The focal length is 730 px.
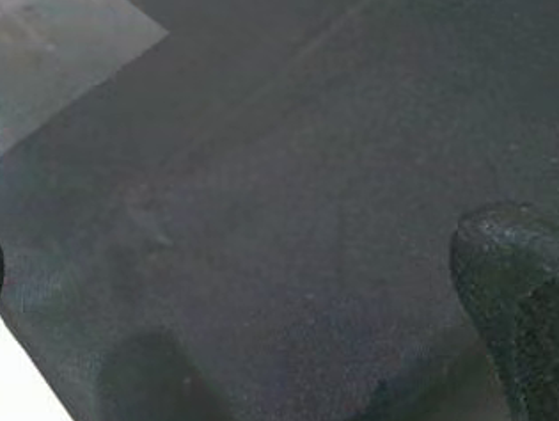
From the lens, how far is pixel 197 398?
15.3 centimetres

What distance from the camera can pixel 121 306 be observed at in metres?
0.165

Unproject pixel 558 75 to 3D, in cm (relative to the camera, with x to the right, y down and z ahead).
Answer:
(6.8, -3.3, 18.6)

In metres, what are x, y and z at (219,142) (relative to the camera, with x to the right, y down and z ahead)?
(-0.015, -0.017, 0.185)

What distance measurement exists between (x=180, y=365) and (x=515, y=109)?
0.327 feet

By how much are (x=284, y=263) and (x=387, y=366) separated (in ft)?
0.102

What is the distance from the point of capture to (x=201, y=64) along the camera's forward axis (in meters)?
0.200

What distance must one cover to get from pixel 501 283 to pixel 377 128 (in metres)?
0.093

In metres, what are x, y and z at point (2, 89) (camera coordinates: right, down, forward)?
(-0.082, -0.036, 0.205)

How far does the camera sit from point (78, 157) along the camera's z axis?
0.618ft

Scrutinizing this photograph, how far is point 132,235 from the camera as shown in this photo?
0.570 feet

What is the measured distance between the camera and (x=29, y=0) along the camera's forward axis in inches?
8.82

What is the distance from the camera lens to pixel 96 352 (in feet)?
0.525

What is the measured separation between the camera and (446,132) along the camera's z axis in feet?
0.589

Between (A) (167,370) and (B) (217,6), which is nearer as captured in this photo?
(A) (167,370)

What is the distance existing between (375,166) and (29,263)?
0.087 meters

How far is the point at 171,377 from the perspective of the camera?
15.6cm

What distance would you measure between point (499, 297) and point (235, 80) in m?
0.117
